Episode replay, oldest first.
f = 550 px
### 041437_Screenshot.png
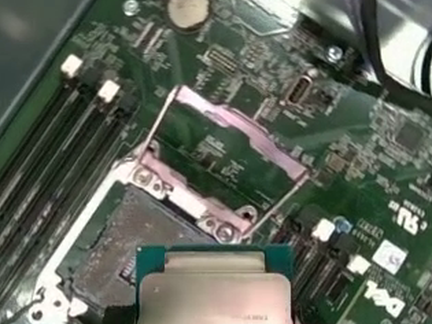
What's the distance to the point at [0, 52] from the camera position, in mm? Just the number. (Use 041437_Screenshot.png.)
204
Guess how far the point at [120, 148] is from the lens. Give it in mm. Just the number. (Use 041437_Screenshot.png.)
259
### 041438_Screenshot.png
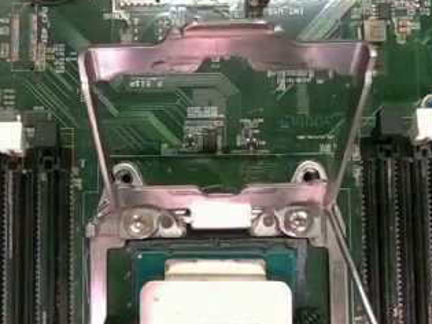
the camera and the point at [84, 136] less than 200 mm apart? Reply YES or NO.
YES
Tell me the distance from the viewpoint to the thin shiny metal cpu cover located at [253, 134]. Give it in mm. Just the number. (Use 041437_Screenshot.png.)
262
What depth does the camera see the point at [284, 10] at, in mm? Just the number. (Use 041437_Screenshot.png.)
263
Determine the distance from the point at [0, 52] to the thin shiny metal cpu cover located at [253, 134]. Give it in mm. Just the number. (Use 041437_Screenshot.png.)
120
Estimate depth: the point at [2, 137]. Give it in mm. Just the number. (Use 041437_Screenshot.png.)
256
